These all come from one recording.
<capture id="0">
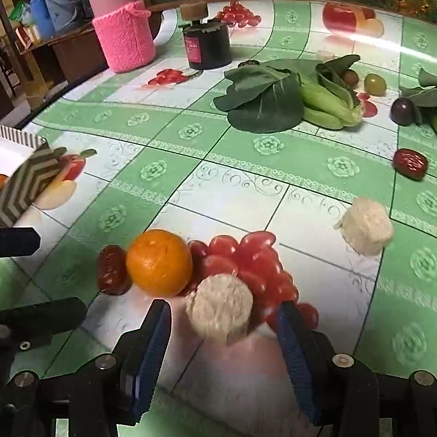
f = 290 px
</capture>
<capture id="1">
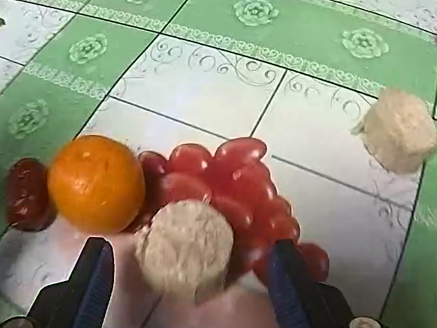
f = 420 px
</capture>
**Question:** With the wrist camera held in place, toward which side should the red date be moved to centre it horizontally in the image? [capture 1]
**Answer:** right

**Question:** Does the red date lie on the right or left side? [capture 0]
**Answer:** left

